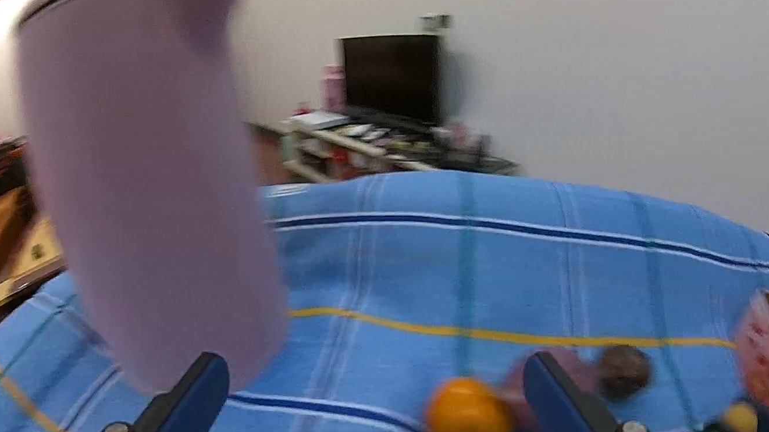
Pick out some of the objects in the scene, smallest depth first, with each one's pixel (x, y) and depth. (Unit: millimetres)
1. dark brown round fruit: [625, 370], 157 mm
2. black television: [398, 76], 1621 mm
3. white tv stand: [305, 145], 2226 mm

